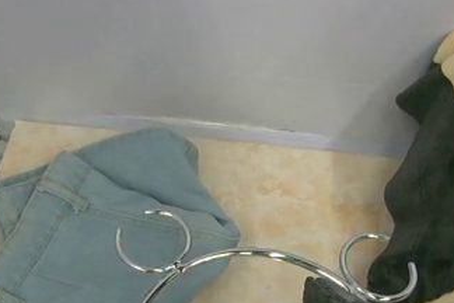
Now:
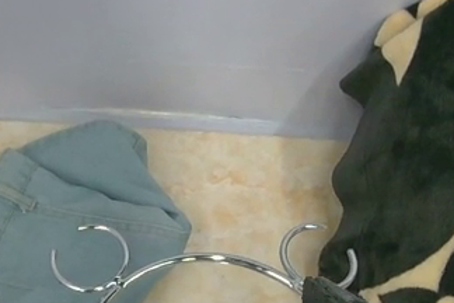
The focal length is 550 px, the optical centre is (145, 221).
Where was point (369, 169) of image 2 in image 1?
[423, 184]
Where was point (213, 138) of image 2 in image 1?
[264, 150]
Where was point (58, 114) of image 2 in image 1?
[112, 120]
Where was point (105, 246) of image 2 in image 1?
[154, 248]
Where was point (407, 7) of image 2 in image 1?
out of view
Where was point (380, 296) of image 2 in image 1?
out of view
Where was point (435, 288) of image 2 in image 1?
out of view
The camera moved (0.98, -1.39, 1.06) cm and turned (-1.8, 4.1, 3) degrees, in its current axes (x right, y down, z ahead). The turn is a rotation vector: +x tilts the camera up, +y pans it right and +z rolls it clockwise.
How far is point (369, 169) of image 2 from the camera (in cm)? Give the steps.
Match in image 1: (423, 184)
Lens distortion: small
Corrected for the turn = (423, 184) rotated by (1.8, -4.1, -3) degrees = (373, 155)
Disparity in y = 155 - 169 = -14 px
Pixels from centre = 155 - 221 = -66 px
Depth = (focal length * move down - pixels from centre * move ahead) / disparity = (550 * (-1.39) - (-66) * 1.06) / (-14) = (-764.5 - (-69.96)) / (-14) = -694.54 / (-14) = 49.6 cm
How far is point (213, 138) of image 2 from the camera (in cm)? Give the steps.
Match in image 1: (264, 150)
Lens distortion: small
Corrected for the turn = (264, 150) rotated by (1.8, -4.1, -3) degrees = (220, 128)
Disparity in y = 128 - 138 = -10 px
Pixels from centre = 128 - 221 = -93 px
Depth = (focal length * move down - pixels from centre * move ahead) / disparity = (550 * (-1.39) - (-93) * 1.06) / (-10) = (-764.5 - (-98.58)) / (-10) = -665.92 / (-10) = 66.6 cm
